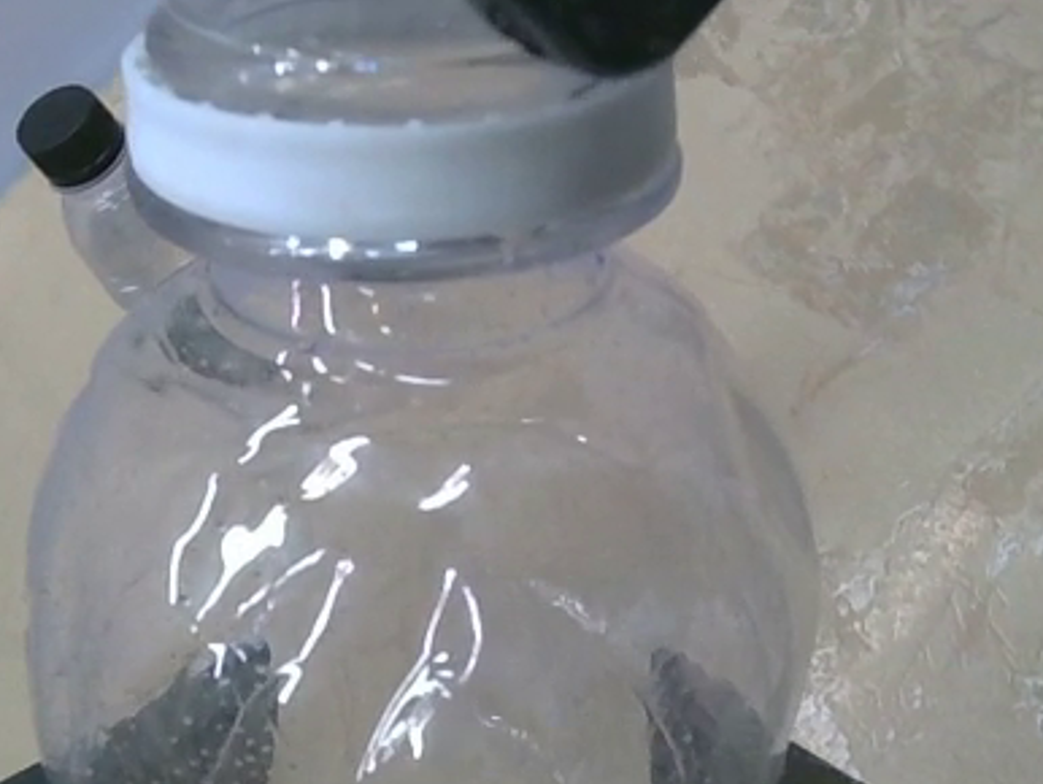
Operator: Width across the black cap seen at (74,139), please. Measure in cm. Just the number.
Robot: 2.9
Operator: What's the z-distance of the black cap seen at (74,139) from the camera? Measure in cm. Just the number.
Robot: 33.2
